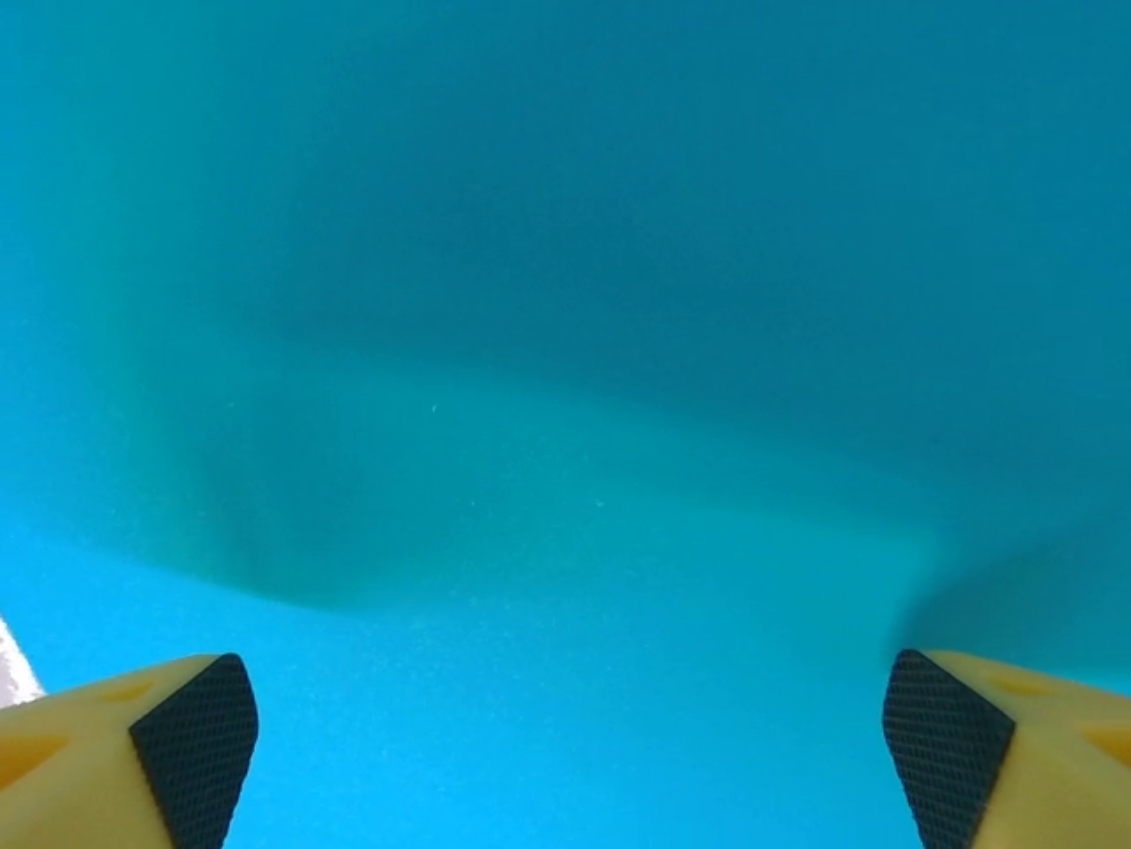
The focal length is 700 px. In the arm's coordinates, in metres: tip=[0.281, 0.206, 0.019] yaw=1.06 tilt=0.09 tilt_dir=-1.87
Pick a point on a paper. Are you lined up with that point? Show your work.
Paper: at (566, 354)
Spot straight below the gripper: (573, 637)
Error right in the image ≈ -0.001 m
Error up in the image ≈ 0.044 m
Image right, in the arm's axes = (cos(yaw), sin(yaw)) = (cos(1.06), sin(1.06)) = (0.489, 0.872)
Image up, in the arm's axes = (-sin(yaw), cos(yaw)) = (-0.872, 0.489)
Move = error right × image right + error up × image up = -0.001 × (0.489, 0.872) + 0.044 × (-0.872, 0.489) = (-0.039, 0.021) m
Goal = tip + move = (0.281, 0.206) + (-0.039, 0.021) = (0.242, 0.227) m
Length of the move = √((-0.039)² + 0.021²) = 0.044 m
Lined up (within 0.02 m)? 0.044 ≥ 0.02, so no
